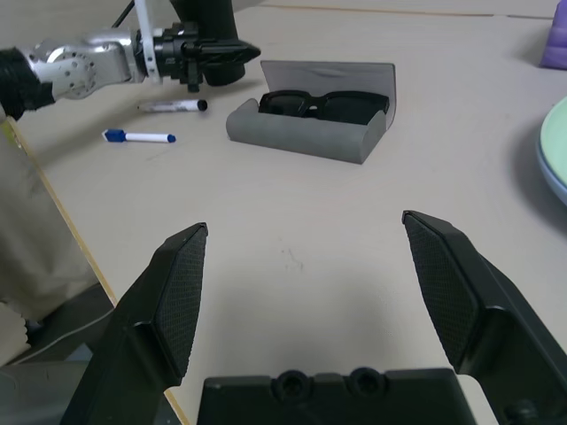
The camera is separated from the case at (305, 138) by 34 cm.
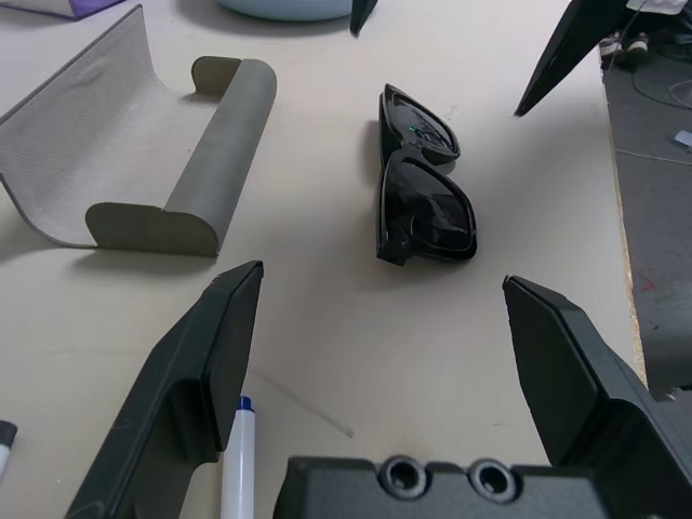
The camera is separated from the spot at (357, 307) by 19 cm.
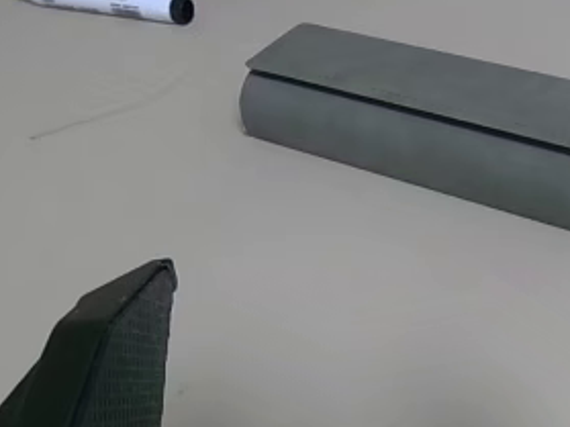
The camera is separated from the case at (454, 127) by 27 cm.
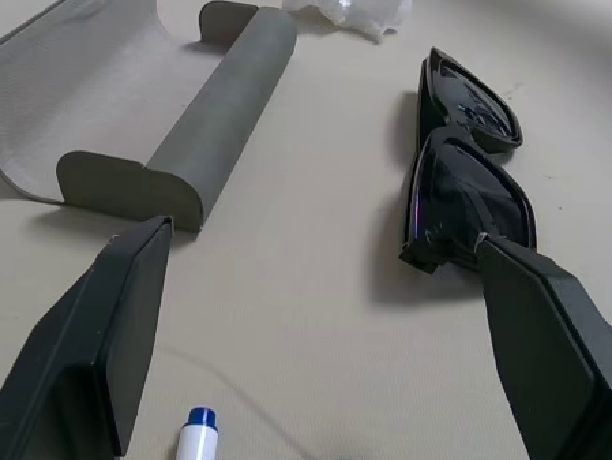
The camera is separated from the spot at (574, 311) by 9 cm.
